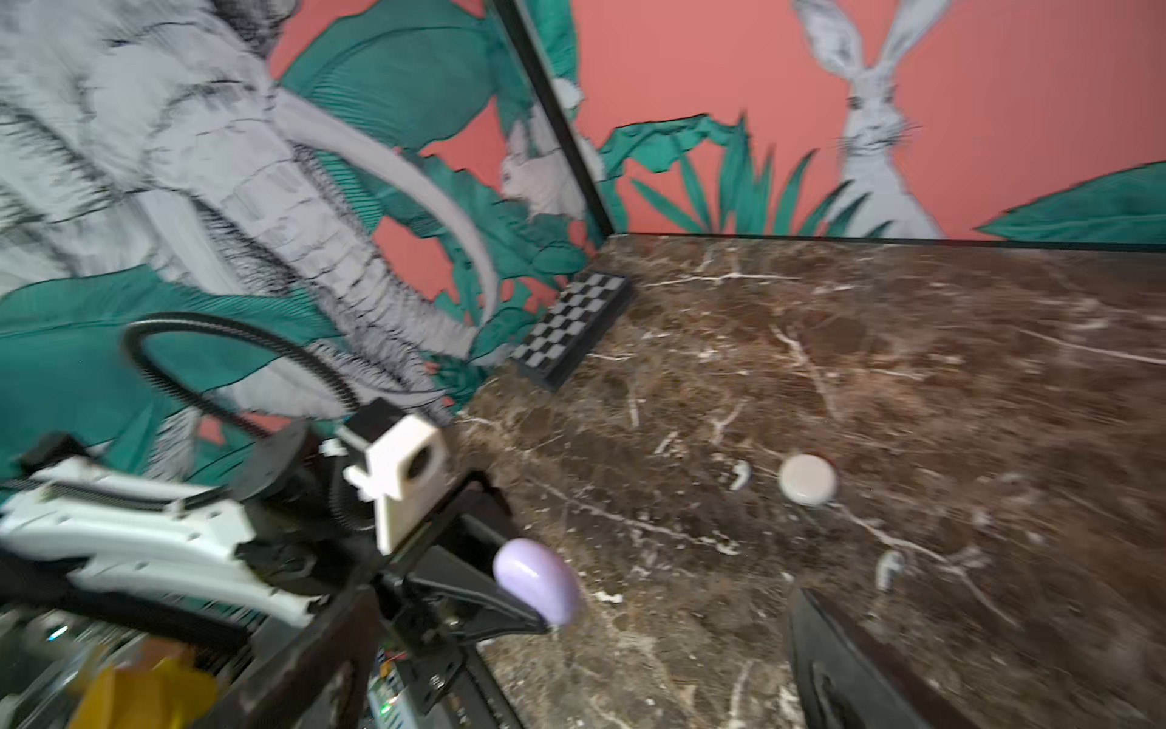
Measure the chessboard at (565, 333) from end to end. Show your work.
Physical size ~ 24.1 cm
Edge pixels: (529, 378), (614, 275)
Apparent size = sqrt((614 - 529)**2 + (378 - 275)**2) = 134 px
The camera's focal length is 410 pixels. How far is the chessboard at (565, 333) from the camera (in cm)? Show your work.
Distance = focal length * physical size / apparent size = 410 * 24.1 / 134 = 73.7 cm
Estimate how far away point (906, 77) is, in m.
0.466
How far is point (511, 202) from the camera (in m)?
0.825
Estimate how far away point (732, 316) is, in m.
0.614
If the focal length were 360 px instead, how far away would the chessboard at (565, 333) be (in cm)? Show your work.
Distance = focal length * physical size / apparent size = 360 * 24.1 / 134 = 64.7 cm
